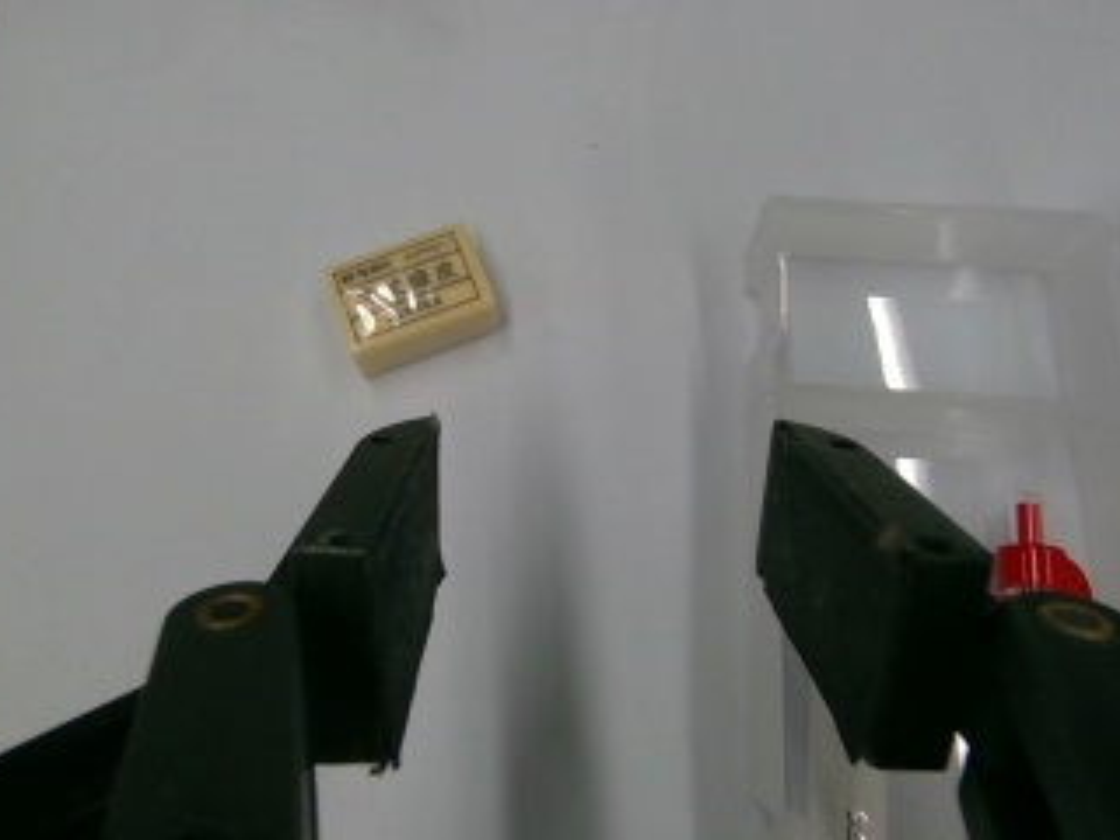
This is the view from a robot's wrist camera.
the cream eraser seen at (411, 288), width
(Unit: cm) 3.0
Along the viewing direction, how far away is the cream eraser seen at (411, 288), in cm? 15.9
